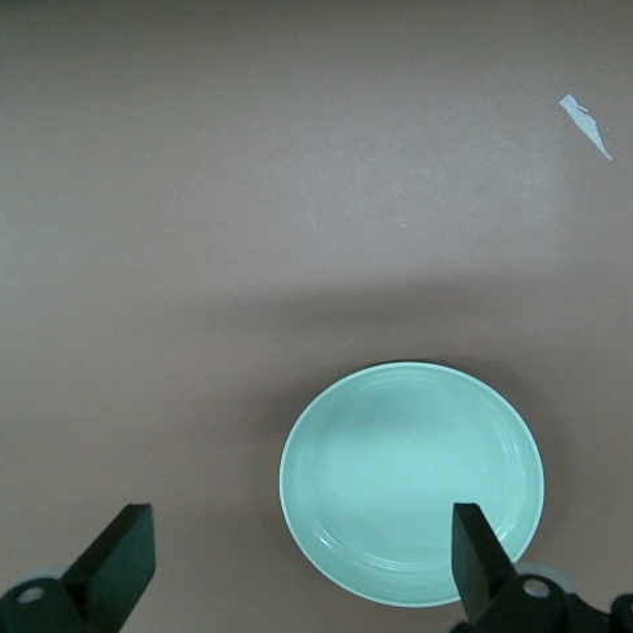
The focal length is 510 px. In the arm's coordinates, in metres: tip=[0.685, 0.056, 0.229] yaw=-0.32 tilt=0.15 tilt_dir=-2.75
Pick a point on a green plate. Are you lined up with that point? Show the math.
Green plate: at (412, 480)
Where the gripper would land: (357, 346)
Error right in the picture ≈ 0.042 m
Error up in the picture ≈ -0.108 m
Picture right, in the arm's axes = (cos(yaw), sin(yaw)) = (cos(-0.32), sin(-0.32)) = (0.949, -0.315)
Picture up, in the arm's axes = (-sin(yaw), cos(yaw)) = (0.315, 0.949)
Move = error right × picture right + error up × picture up = 0.042 × (0.949, -0.315) + (-0.108) × (0.315, 0.949) = (0.006, -0.116) m
Goal = tip + move = (0.685, 0.056) + (0.006, -0.116) = (0.691, -0.060) m
Distance to move = √(0.006² + (-0.116)²) = 0.116 m
Lined up (within 0.02 m)? 0.116 ≥ 0.02, so no
